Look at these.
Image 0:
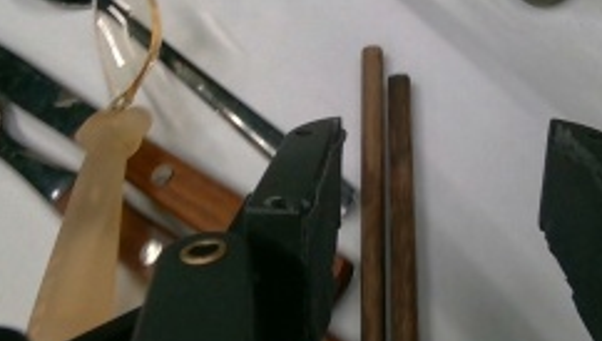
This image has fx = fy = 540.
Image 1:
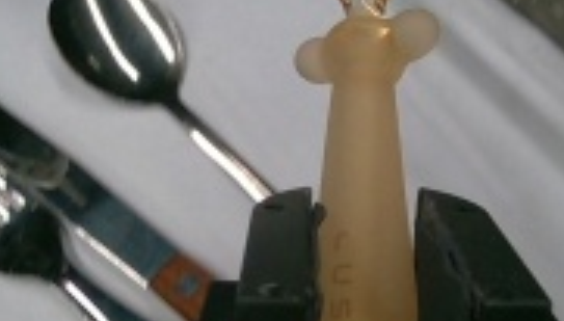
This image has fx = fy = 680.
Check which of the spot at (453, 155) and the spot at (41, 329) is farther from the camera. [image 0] The spot at (453, 155)
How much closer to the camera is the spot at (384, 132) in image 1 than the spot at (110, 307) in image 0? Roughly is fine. 5 cm
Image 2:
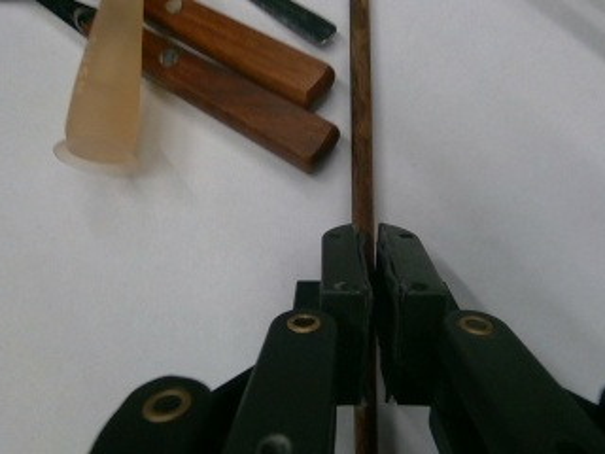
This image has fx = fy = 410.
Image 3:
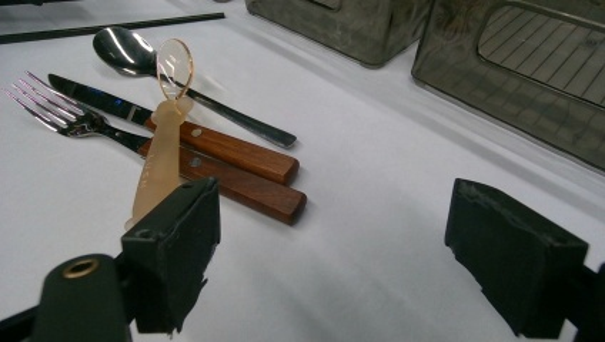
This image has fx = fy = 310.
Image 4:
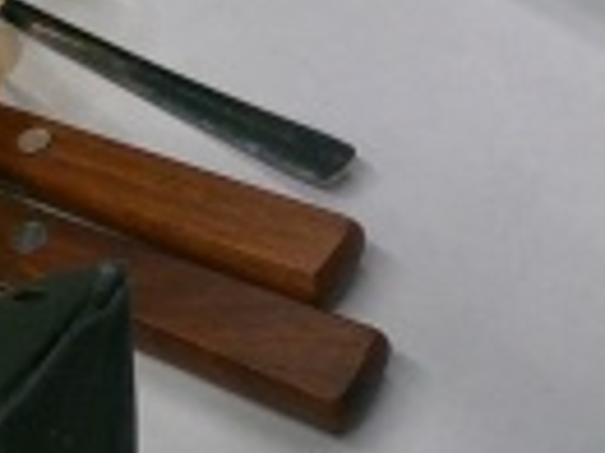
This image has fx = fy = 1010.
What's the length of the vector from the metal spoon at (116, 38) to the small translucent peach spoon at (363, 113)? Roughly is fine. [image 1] About 14 cm
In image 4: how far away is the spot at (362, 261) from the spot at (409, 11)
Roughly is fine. About 6 cm
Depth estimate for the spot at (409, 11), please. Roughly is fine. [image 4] About 21 cm
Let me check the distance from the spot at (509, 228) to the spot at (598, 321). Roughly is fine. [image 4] About 2 cm
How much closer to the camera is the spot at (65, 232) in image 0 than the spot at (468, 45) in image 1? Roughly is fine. 6 cm
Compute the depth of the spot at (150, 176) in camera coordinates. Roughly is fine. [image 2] About 13 cm
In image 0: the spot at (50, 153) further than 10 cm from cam Yes
